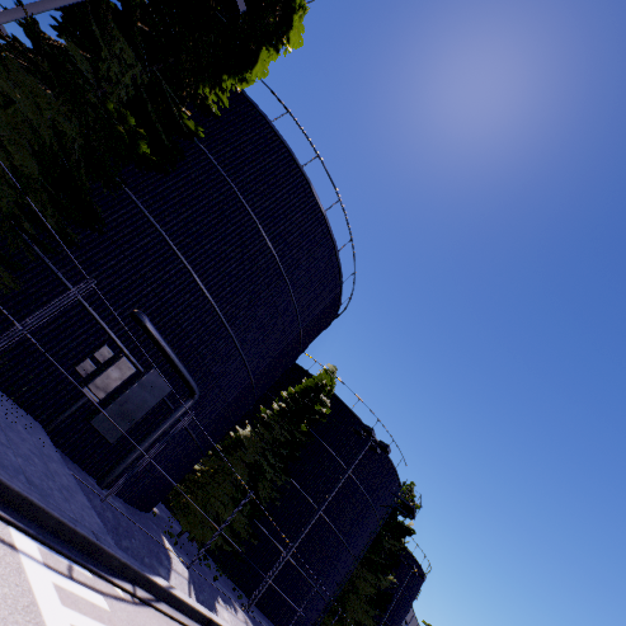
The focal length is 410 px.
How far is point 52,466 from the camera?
29.1 ft

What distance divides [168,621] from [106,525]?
102 inches

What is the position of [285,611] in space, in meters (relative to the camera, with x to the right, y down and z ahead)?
(-1.68, 17.62, 25.60)

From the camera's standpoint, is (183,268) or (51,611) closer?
(51,611)

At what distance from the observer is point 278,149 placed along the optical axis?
15.4m

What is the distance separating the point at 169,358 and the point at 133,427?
2476 millimetres

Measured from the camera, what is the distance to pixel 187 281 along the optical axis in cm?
1338

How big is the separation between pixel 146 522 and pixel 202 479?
4.22m

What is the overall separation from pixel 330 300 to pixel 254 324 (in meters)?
4.98

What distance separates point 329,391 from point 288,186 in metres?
15.3

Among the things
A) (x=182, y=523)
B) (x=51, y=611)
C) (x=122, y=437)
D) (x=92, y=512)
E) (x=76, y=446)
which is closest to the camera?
(x=51, y=611)

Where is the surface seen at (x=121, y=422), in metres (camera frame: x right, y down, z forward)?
(-5.81, 3.25, 12.51)

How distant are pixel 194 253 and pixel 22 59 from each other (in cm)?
666

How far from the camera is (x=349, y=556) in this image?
96.7ft

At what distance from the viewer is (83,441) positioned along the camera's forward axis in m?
12.1

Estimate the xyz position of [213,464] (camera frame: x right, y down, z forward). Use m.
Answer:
(-4.74, 7.12, 19.94)

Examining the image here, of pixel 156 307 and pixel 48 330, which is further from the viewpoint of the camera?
pixel 156 307

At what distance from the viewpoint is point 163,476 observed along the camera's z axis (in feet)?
51.0

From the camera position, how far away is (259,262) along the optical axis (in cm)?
1508

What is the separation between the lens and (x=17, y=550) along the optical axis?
17.8ft

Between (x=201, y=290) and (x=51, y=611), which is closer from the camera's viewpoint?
(x=51, y=611)

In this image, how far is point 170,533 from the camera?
1667cm

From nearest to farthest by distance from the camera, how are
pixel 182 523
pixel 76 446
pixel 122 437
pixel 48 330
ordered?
pixel 48 330 → pixel 76 446 → pixel 122 437 → pixel 182 523
